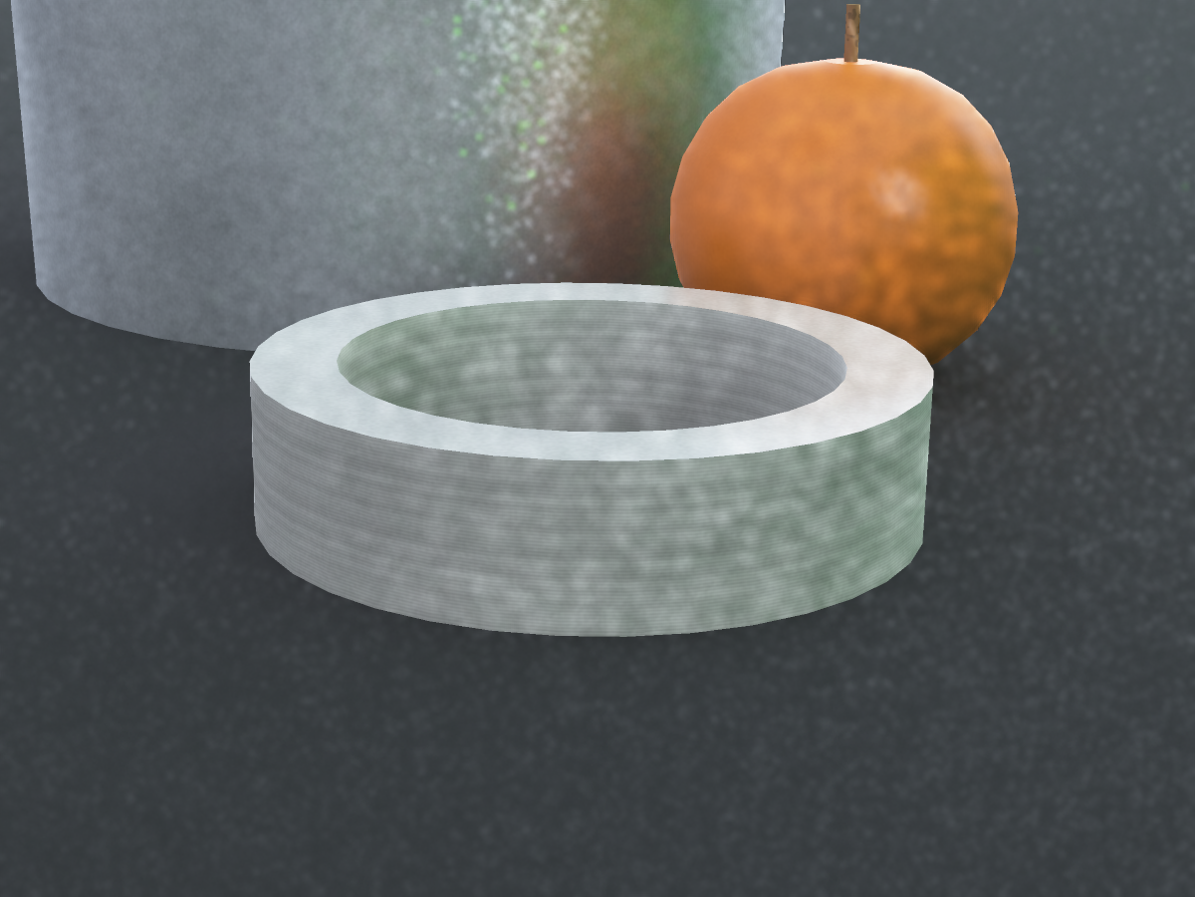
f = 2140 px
Query: pixel (948, 244) further than 20 cm from cam
Reply YES or NO.
Result: YES.
Query: pixel (842, 248) further than 50 cm from cam
Reply YES or NO.
Result: NO.
Query: pixel (496, 268) further than 100 cm from cam
Reply YES or NO.
Result: NO.
Query: pixel (706, 395) further than 50 cm from cam
Reply YES or NO.
Result: NO.
